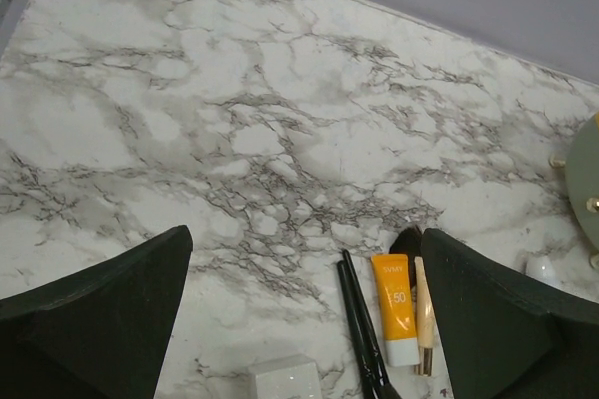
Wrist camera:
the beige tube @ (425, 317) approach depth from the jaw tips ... 84 mm.
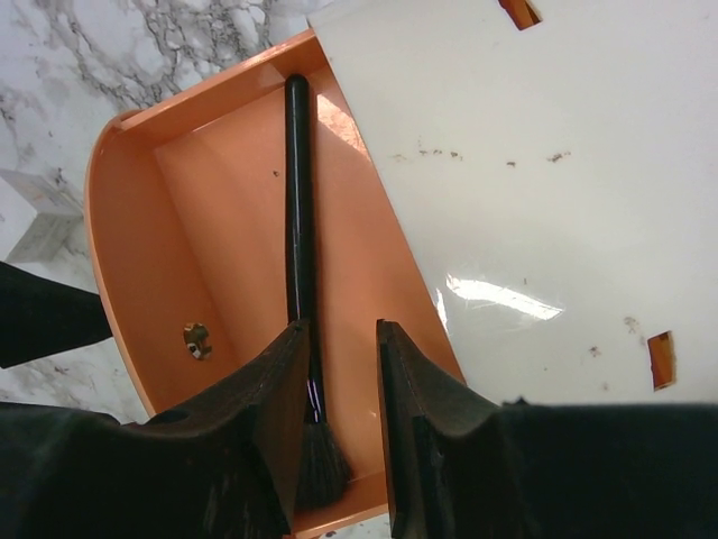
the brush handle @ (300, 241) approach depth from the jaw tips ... 51 mm.
